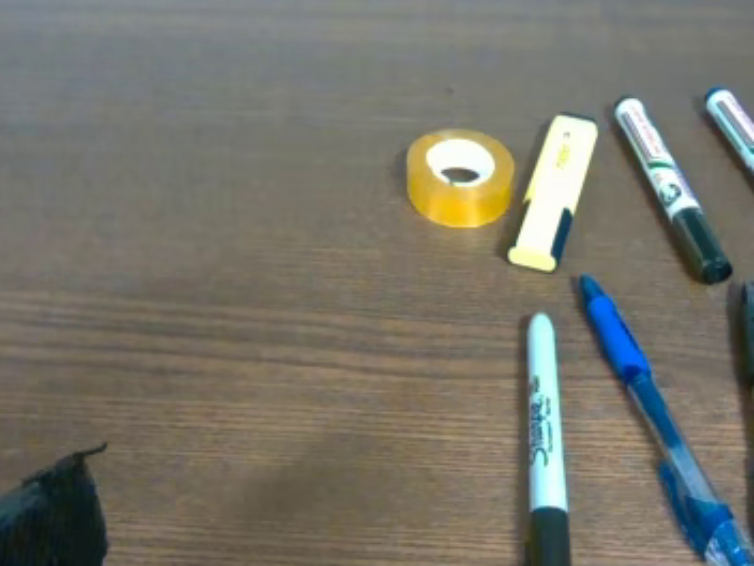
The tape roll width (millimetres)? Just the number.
50

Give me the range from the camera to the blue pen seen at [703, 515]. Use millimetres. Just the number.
229

